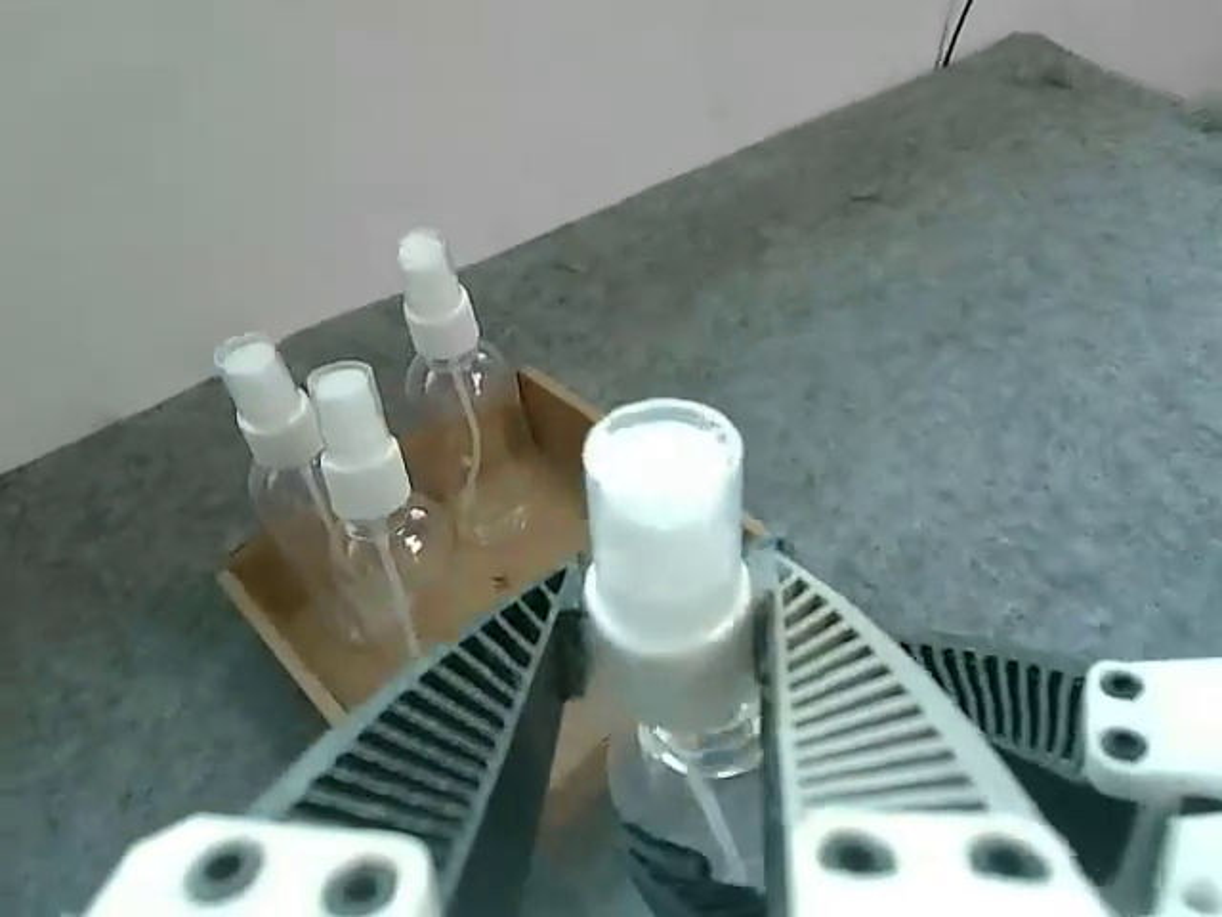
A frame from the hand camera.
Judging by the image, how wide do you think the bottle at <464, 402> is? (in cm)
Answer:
4.2 centimetres
